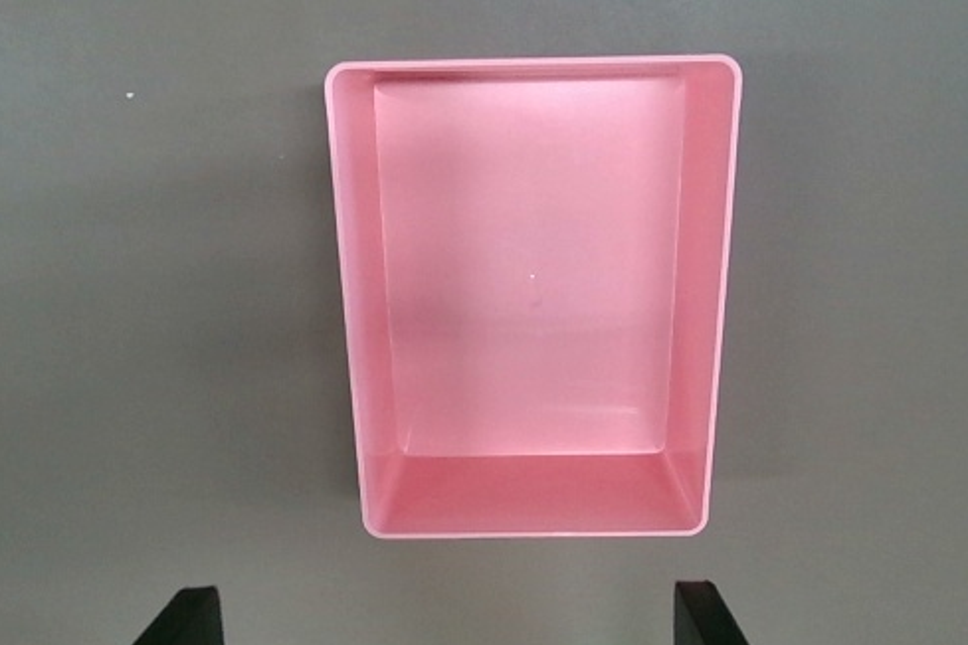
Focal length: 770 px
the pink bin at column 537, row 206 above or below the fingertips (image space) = above
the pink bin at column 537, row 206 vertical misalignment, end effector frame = up 9cm
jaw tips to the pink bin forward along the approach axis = 41cm
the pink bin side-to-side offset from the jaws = right 4cm
